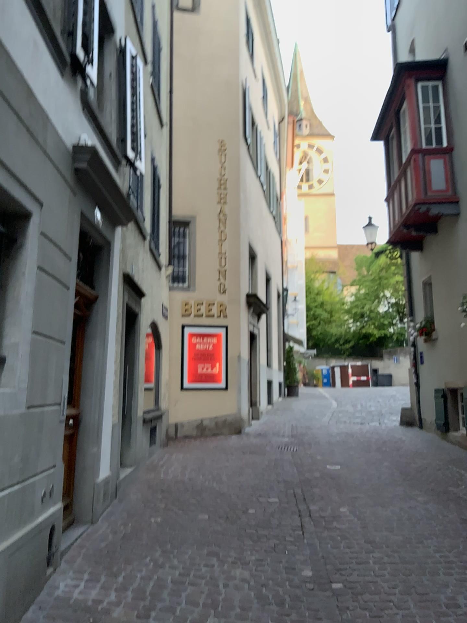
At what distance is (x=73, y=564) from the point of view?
3.65 meters

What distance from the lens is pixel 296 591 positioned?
3457 millimetres

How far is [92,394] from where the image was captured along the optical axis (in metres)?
4.70

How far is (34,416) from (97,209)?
1.95 meters

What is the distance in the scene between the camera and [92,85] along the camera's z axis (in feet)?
13.6

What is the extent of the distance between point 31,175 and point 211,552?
2.98 metres

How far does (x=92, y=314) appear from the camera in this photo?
4.75 meters

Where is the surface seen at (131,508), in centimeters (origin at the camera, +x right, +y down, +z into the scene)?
(-96, 185, 486)

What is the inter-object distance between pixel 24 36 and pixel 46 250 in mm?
1194

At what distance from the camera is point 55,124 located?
3.41 metres

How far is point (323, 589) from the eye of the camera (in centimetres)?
350

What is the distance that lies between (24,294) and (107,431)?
7.72ft

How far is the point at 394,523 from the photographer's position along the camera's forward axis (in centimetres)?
476

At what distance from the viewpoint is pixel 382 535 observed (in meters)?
4.48

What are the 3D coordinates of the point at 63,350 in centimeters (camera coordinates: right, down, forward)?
(-121, 29, 371)

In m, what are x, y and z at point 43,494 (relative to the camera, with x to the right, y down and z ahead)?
(-1.22, 1.18, 3.35)

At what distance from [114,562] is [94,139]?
3.26m
